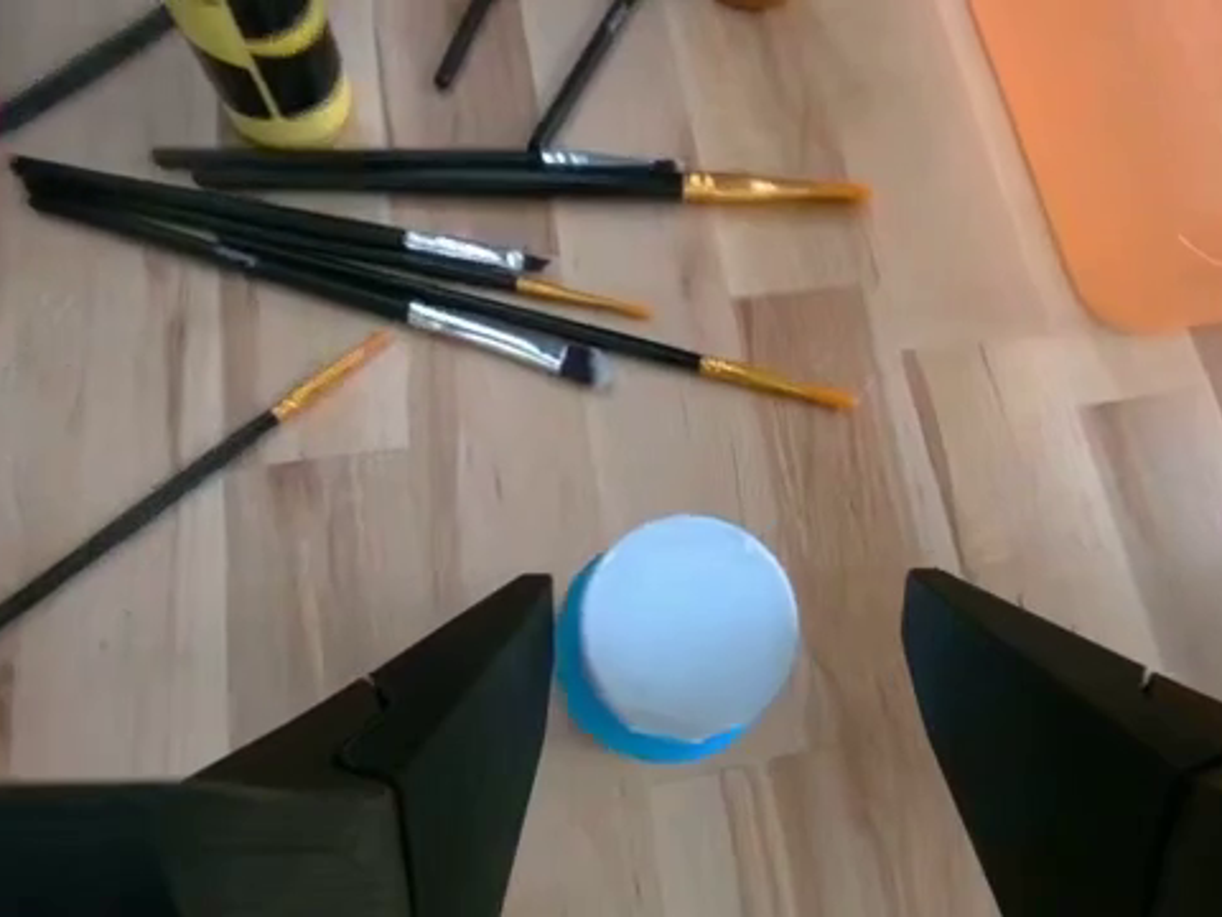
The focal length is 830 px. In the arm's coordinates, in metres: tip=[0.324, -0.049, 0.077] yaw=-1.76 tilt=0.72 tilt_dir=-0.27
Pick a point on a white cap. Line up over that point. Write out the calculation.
White cap: at (686, 599)
Going straight down, the gripper lands at: (746, 599)
Error right in the picture ≈ -0.009 m
Error up in the picture ≈ -0.002 m
Picture right, in the arm's axes = (cos(yaw), sin(yaw)) = (cos(-1.76), sin(-1.76)) = (-0.188, -0.982)
Picture up, in the arm's axes = (-sin(yaw), cos(yaw)) = (0.982, -0.188)
Move = error right × picture right + error up × picture up = -0.009 × (-0.188, -0.982) + (-0.002) × (0.982, -0.188) = (0.000, 0.009) m
New position = tip + move = (0.324, -0.049) + (0.000, 0.009) = (0.324, -0.040) m
Distance to move = √(0.000² + 0.009²) = 0.009 m
Already lined up (within 0.02 m)? 0.009 < 0.02, so yes
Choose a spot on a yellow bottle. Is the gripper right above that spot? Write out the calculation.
Yellow bottle: at (260, 39)
Going straight down, the gripper lands at: (746, 599)
Error right in the picture ≈ -0.103 m
Error up in the picture ≈ 0.136 m
Picture right, in the arm's axes = (cos(yaw), sin(yaw)) = (cos(-1.76), sin(-1.76)) = (-0.188, -0.982)
Picture up, in the arm's axes = (-sin(yaw), cos(yaw)) = (0.982, -0.188)
Move = error right × picture right + error up × picture up = -0.103 × (-0.188, -0.982) + 0.136 × (0.982, -0.188) = (0.153, 0.076) m
New position = tip + move = (0.324, -0.049) + (0.153, 0.076) = (0.477, 0.027) m
Distance to move = √(0.153² + 0.076²) = 0.171 m
Lined up (within 0.02 m)? 0.171 ≥ 0.02, so no
